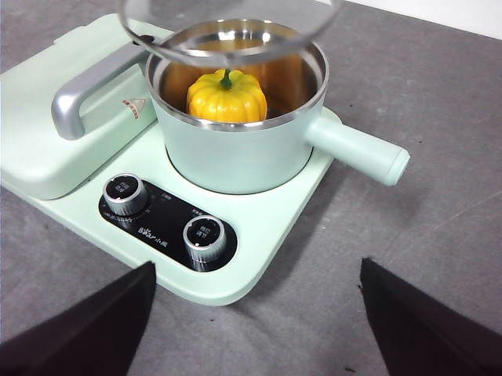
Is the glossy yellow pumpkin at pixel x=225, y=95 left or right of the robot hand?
Left.

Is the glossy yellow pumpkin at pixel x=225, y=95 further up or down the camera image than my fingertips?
Up.

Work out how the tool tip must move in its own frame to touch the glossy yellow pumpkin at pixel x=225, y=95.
Left 1.2 inches / up 1.2 inches / forward 9.5 inches.

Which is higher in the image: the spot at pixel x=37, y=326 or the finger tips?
The finger tips.

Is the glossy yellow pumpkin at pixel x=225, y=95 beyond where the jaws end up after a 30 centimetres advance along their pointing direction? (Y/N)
N.

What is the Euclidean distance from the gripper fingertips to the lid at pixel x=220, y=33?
11.7 inches.

